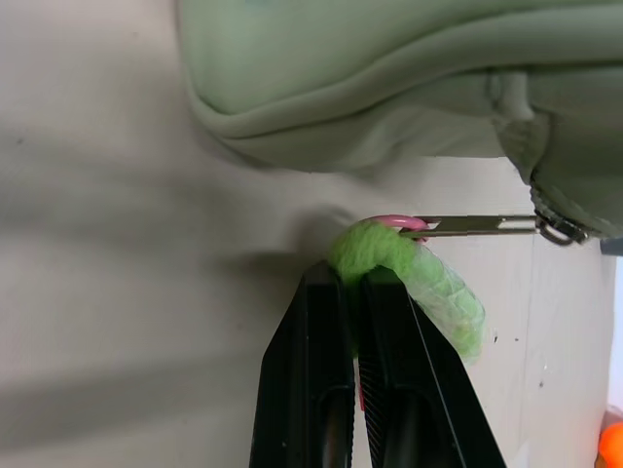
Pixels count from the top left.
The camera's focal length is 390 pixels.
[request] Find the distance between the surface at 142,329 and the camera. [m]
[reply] Somewhere near 0.082 m.
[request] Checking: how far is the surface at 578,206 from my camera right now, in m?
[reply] Roughly 0.084 m from the viewpoint.
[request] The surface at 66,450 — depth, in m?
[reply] It's about 0.074 m away.
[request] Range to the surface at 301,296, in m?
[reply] Roughly 0.077 m.
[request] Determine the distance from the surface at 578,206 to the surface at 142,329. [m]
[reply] 0.099 m
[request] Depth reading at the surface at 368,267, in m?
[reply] Roughly 0.088 m.
